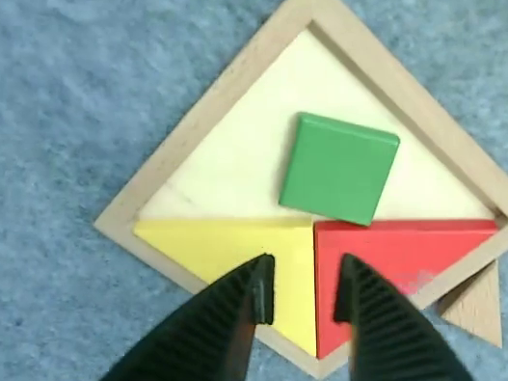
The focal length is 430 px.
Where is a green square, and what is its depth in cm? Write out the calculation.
Location: (336, 167)
Endpoints: (288, 158), (385, 181)
Size in pixels = sqrt((385 - 288)^2 + (181 - 158)^2) = 100 px
Real size: about 3.5 cm
Depth = focal length * real size / size in pixels = 430 * 3.5 / 100 = 15.1 cm
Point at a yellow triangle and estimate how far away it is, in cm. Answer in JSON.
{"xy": [247, 244], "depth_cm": 16.5}
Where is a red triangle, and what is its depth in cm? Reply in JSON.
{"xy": [390, 250], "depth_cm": 16.4}
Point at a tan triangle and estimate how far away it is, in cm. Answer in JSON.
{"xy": [476, 307], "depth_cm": 17.6}
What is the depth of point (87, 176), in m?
0.164
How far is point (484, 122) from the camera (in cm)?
15.2
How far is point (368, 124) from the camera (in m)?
0.150
